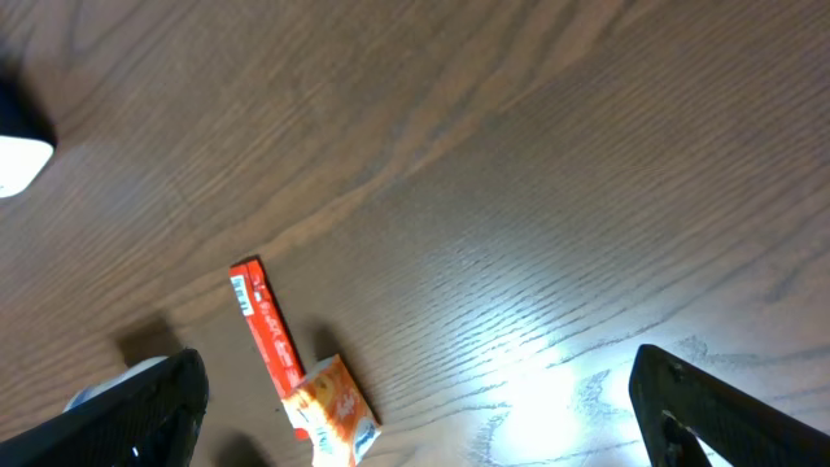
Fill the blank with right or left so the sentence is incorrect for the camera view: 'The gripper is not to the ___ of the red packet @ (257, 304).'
right
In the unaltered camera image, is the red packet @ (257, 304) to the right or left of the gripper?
left
